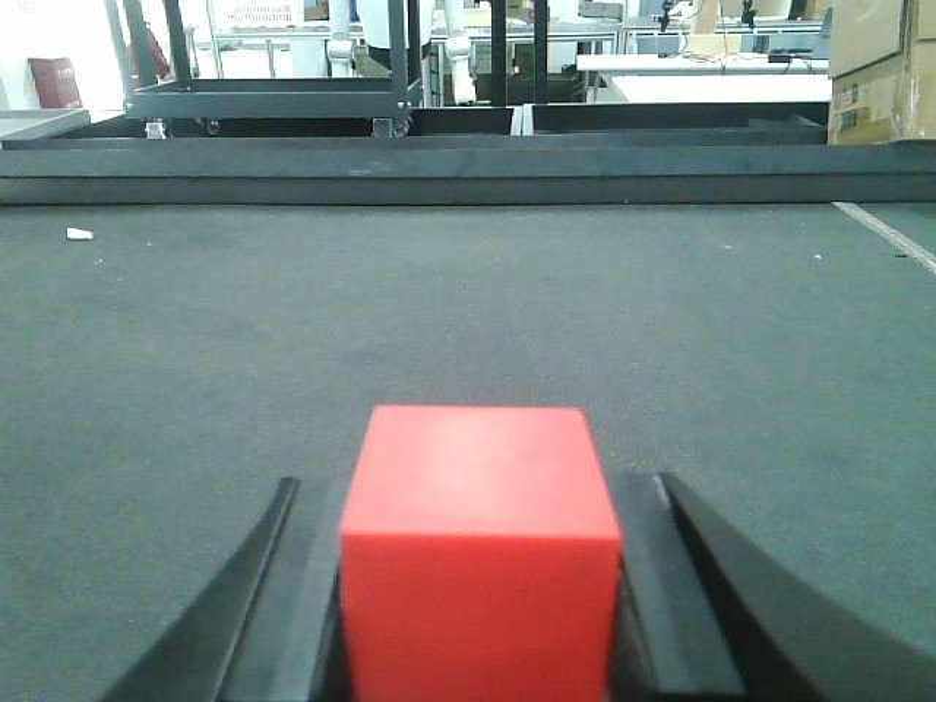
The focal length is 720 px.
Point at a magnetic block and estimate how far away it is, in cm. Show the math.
Pixel: (477, 543)
Endpoints: (341, 553), (620, 553)
Size in the image = 620 − 341 = 279 px
True size ≈ 3.3 cm
Distance from the camera = focal length × true size ÷ size in the image = 720 × 3.3 ÷ 279 = 8.5 cm
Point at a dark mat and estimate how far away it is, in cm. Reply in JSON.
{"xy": [468, 322], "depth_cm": 68.8}
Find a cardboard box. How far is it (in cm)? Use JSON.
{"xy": [876, 65], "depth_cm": 98.6}
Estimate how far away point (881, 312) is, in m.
0.69
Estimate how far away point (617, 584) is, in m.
0.09
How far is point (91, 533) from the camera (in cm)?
43.3
